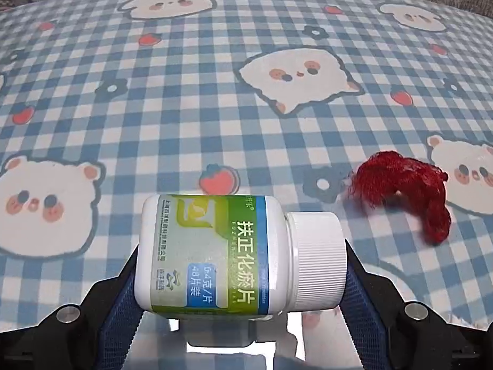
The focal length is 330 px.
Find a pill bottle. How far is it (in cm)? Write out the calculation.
Position in the image: (236, 256)
Edges: (239, 318), (241, 195)
Size in the image = √((241 − 239)² + (318 − 195)²) = 123 px
Real size ≈ 3.8 cm
Distance from the camera = focal length × real size ÷ size in the image = 330 × 3.8 ÷ 123 = 10.2 cm
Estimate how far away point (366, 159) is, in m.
0.231
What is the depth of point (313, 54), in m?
0.305
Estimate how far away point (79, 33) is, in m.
0.318
